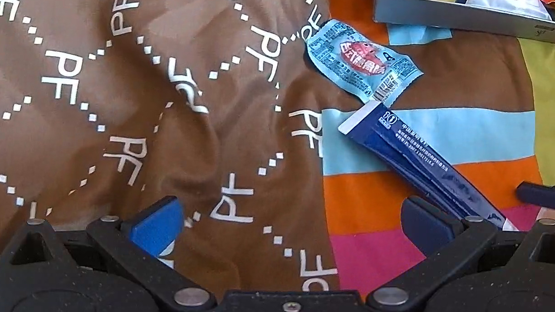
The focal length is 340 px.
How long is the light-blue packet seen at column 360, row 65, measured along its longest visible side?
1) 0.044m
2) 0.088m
2) 0.088m
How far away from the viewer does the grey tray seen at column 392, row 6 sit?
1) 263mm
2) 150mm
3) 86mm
1) 263mm
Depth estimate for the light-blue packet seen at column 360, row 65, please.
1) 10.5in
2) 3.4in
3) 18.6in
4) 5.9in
1) 10.5in
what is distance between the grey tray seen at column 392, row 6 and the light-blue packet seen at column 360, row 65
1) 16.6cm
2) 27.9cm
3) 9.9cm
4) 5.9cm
4) 5.9cm
